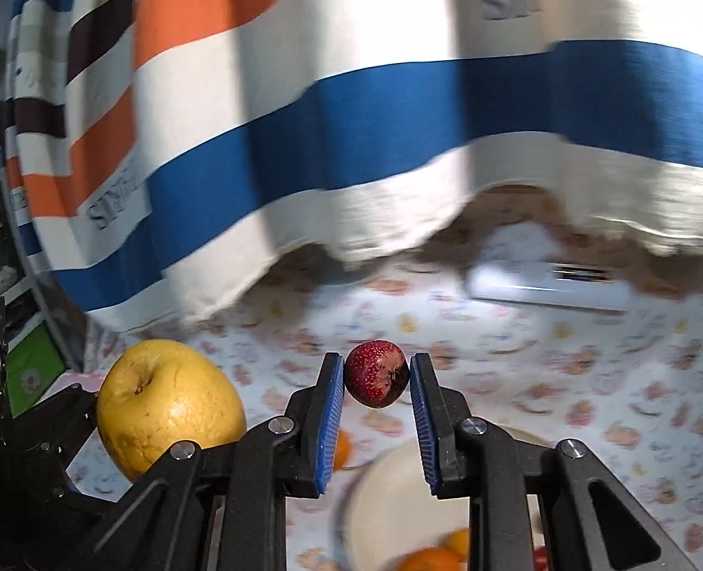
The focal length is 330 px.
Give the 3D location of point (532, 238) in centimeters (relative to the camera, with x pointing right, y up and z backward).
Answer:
(18.4, 4.7, -29.9)

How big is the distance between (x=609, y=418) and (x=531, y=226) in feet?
0.735

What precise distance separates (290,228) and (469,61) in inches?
7.46

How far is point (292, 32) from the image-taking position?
0.155 metres

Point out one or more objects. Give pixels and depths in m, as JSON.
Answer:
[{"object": "plate", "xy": [377, 506], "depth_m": 0.231}, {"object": "small red fruit", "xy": [377, 373], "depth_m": 0.116}]

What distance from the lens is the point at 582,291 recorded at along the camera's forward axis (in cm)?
20.4

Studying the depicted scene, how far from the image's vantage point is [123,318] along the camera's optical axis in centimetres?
35.6

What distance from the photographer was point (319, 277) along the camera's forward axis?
12.73 inches

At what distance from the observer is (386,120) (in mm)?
164

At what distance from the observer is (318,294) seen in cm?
31.0

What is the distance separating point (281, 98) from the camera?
0.649 ft

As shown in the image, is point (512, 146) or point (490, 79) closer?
point (490, 79)

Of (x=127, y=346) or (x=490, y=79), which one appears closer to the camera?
(x=490, y=79)

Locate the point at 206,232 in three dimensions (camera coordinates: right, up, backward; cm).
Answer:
(-10.1, 3.6, -21.1)

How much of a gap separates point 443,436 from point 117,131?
0.390 meters

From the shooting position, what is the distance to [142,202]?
0.271m

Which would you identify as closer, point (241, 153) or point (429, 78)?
point (429, 78)

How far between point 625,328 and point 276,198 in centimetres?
30.5
